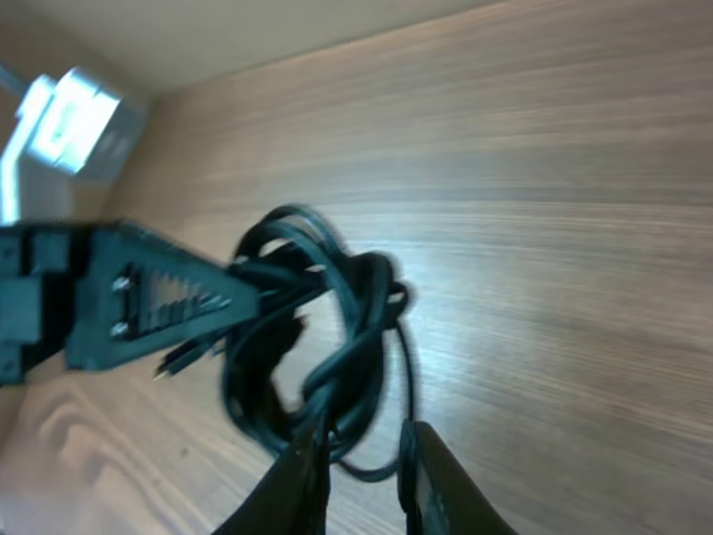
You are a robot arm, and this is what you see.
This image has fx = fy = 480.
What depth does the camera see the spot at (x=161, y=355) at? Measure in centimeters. 64.8
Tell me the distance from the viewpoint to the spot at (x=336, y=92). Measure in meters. 0.615
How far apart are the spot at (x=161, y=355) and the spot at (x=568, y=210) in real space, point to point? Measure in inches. 21.0
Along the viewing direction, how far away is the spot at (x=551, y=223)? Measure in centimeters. 38.1
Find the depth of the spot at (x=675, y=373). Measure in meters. 0.297
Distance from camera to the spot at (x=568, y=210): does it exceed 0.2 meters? Yes
